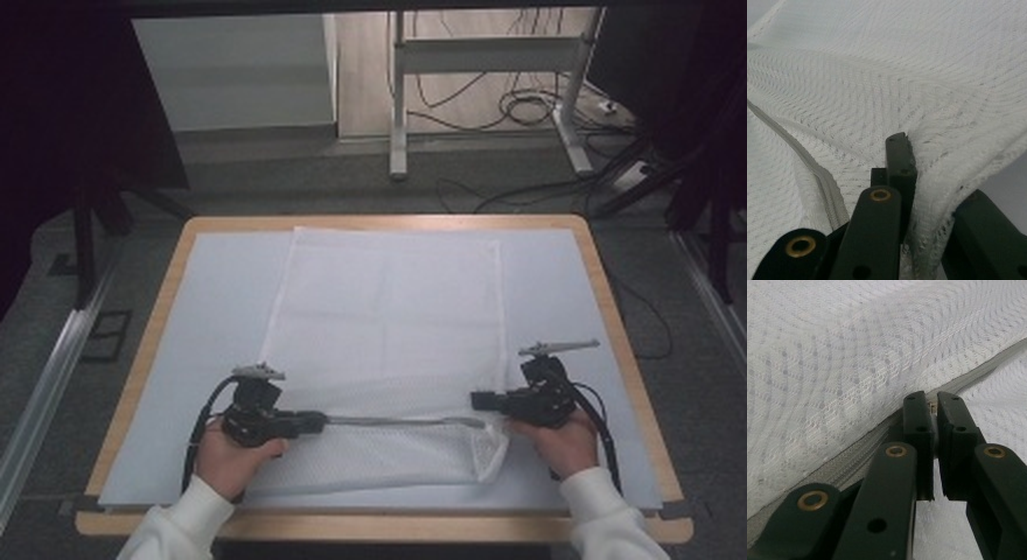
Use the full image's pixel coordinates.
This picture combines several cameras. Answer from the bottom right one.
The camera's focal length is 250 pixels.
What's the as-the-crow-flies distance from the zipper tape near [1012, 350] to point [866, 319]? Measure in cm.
~10.7 centimeters
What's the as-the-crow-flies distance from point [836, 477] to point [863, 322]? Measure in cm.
~8.8 centimeters
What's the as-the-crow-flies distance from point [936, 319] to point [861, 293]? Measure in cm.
~4.8 centimeters
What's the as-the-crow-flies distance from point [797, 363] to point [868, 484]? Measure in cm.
~8.1 centimeters
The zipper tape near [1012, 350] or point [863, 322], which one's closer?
The nearer one is point [863, 322].
